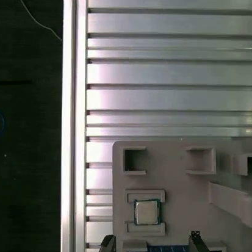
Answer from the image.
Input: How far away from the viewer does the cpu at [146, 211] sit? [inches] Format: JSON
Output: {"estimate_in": 13.4}
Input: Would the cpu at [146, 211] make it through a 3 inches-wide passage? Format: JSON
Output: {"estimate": true}
